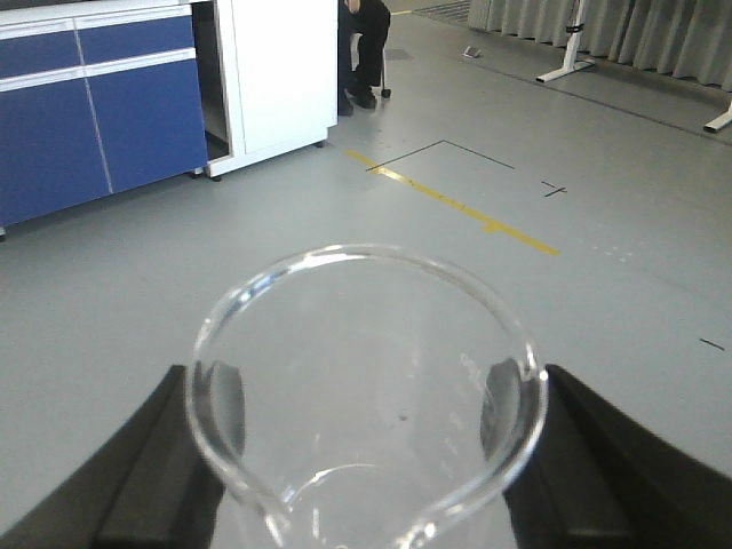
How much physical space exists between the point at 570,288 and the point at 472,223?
45.9cm

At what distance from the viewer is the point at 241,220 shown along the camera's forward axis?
6.863 ft

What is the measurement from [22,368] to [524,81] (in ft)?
10.357

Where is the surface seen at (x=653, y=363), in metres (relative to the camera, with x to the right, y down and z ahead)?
(0.800, 0.295, 1.577)

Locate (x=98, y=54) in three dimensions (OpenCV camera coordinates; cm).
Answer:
(-83.1, -63.6, 179.7)

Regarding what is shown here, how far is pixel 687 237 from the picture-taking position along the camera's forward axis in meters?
2.125

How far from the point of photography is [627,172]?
2560 mm

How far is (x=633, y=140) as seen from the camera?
9.425 feet

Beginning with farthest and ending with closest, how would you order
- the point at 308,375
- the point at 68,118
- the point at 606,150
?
the point at 606,150
the point at 68,118
the point at 308,375

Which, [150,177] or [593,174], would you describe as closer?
[150,177]

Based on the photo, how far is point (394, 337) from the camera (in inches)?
8.34

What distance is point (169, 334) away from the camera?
1.588m

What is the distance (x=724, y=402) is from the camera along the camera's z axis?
57.98 inches

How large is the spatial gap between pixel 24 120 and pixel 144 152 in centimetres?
40.1

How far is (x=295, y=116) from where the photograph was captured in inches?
96.61

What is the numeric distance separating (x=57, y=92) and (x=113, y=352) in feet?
2.780

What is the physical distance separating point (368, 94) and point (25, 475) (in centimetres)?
244.5

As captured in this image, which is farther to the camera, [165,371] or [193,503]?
[165,371]

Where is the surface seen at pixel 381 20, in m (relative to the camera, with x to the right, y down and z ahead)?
(0.090, -1.202, 2.890)

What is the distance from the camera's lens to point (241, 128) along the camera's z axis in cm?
229.4

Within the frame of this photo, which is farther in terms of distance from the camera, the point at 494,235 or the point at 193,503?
the point at 494,235

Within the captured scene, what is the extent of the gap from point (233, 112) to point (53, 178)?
695 mm

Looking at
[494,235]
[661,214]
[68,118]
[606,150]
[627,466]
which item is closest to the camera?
[627,466]
